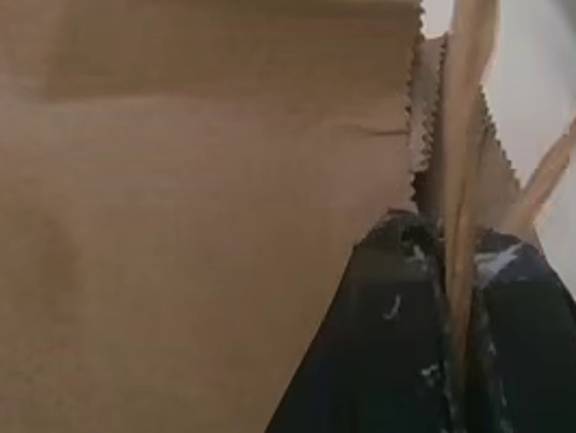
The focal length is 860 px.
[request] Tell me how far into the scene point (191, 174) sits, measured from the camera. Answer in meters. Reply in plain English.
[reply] The estimated depth of point (191, 174) from the camera is 0.120 meters.
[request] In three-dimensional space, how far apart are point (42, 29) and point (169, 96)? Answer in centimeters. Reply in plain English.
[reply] The straight-line distance between point (42, 29) and point (169, 96) is 2.2 centimeters.
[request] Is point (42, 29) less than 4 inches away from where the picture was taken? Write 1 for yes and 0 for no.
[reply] 0
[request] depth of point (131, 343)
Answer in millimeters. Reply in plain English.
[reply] The distance from the camera to point (131, 343) is 109 millimeters.
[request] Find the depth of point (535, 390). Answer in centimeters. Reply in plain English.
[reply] Point (535, 390) sits 6.6 centimeters from the camera.
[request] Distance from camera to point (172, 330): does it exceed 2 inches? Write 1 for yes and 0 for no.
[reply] 1
